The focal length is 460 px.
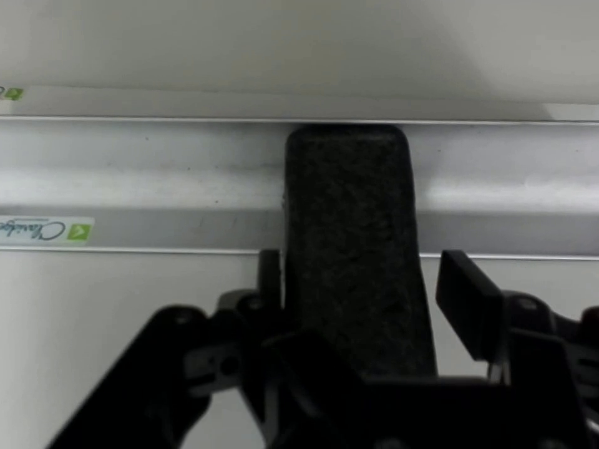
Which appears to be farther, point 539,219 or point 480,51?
point 480,51

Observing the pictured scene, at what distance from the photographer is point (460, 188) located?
0.221m

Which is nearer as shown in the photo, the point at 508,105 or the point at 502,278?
the point at 502,278

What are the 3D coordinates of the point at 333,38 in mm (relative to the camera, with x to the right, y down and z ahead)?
(25, -141, 349)

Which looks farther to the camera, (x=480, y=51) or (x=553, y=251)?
(x=480, y=51)

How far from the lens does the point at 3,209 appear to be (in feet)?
0.719

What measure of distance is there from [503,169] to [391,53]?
0.169 metres

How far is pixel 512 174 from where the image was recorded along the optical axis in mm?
216

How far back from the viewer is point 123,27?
34.7 centimetres

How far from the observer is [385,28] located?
0.352m

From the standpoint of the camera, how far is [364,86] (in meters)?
0.334

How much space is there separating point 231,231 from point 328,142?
64 mm

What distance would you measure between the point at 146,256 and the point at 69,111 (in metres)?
0.116

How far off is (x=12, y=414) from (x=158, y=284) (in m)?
0.072

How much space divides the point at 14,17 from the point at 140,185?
0.806ft

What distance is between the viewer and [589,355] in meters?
0.118

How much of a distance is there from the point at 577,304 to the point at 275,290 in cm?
15.0

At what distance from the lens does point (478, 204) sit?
0.226m

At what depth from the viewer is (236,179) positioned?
0.215 metres

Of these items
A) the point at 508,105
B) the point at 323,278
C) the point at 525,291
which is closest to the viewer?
the point at 323,278

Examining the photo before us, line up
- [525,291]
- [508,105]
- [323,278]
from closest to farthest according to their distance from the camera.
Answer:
[323,278] → [525,291] → [508,105]

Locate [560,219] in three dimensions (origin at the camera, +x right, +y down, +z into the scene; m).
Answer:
(0.126, -0.003, 0.228)

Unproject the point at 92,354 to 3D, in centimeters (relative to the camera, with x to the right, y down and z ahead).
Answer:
(-8.4, 5.3, 18.2)
